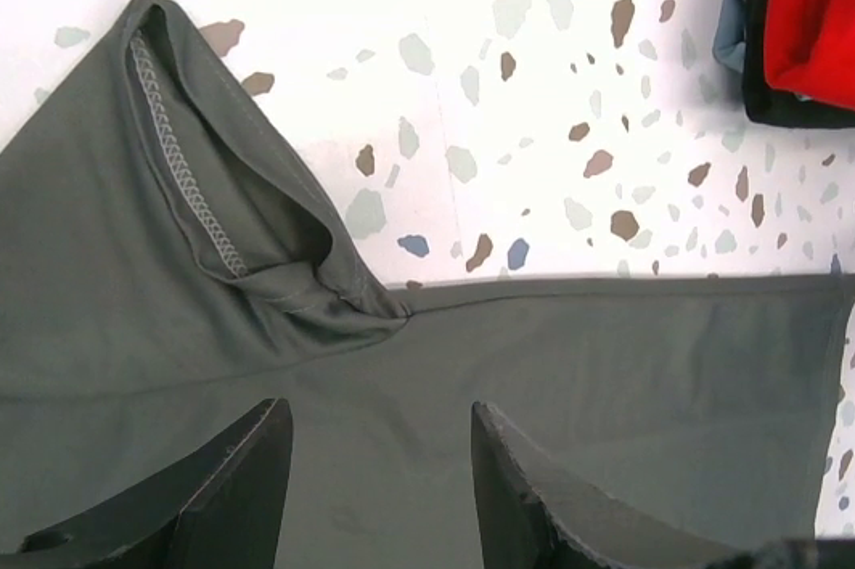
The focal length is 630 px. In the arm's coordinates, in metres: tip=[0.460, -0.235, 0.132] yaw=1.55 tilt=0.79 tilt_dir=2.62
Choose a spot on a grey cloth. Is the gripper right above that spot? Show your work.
Grey cloth: at (148, 272)
Spot straight below the gripper: (261, 325)
Offset right in the picture ≈ -0.040 m
Offset up in the picture ≈ 0.023 m
Picture right, in the arm's axes = (cos(yaw), sin(yaw)) = (cos(1.55), sin(1.55)) = (0.021, 1.000)
Picture up, in the arm's axes = (-sin(yaw), cos(yaw)) = (-1.000, 0.021)
Move = offset right * picture right + offset up * picture up = -0.040 * (0.021, 1.000) + 0.023 * (-1.000, 0.021) = (-0.024, -0.040) m
Goal = tip + move = (0.460, -0.235) + (-0.024, -0.040) = (0.436, -0.275) m
Distance to move = sqrt((-0.024)^2 + (-0.040)^2) = 0.047 m
Lined up (within 0.02 m)? 0.047 >= 0.02, so no
